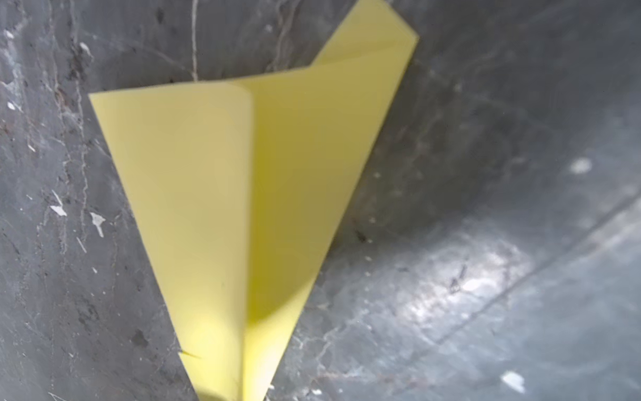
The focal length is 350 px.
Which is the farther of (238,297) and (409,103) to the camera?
(238,297)

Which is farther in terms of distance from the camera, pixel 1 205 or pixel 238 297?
pixel 1 205

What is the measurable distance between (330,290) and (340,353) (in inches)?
0.92

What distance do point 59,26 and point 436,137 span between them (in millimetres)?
105

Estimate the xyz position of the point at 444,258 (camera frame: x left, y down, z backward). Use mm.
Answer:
(-27, 13, -89)

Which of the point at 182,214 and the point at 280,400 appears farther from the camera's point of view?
the point at 280,400

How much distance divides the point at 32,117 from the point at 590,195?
0.522 feet

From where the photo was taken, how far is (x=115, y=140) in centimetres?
10.4

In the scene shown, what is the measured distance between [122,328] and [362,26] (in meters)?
0.165

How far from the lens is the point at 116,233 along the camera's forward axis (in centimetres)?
12.6

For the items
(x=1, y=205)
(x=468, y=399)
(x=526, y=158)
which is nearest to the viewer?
(x=526, y=158)

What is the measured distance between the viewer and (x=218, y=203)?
0.100m

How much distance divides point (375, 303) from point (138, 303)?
10.6cm

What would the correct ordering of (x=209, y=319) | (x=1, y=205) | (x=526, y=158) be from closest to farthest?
(x=526, y=158)
(x=209, y=319)
(x=1, y=205)

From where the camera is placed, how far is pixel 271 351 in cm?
12.4

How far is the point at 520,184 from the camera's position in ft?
0.255

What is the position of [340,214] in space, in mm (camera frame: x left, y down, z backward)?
(-4, 4, -92)

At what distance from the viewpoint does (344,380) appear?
11.9 centimetres

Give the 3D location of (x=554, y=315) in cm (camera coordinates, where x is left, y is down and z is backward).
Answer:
(-4.8, 2.3, -8.7)

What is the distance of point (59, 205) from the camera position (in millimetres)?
131

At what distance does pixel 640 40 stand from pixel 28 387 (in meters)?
0.443

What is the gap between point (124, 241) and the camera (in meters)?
0.126

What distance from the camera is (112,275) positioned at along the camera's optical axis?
0.141 meters
